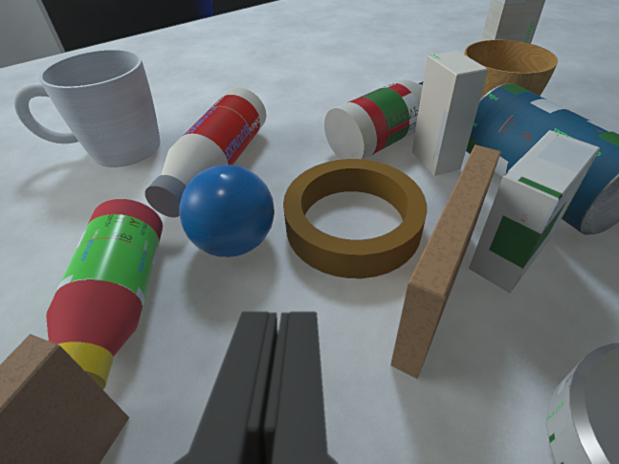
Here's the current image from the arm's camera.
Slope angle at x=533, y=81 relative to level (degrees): 86
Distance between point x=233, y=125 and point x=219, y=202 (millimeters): 118
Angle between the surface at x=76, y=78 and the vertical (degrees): 3
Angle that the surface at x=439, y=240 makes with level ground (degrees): 0
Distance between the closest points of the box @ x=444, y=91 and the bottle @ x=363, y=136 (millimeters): 7
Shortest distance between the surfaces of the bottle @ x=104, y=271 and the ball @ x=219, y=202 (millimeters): 17
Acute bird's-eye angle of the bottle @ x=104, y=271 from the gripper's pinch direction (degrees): 83
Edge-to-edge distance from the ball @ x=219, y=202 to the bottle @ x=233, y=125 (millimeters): 9
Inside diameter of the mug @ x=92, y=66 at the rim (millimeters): 74
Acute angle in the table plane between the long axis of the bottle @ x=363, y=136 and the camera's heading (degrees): 54
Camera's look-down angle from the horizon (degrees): 46
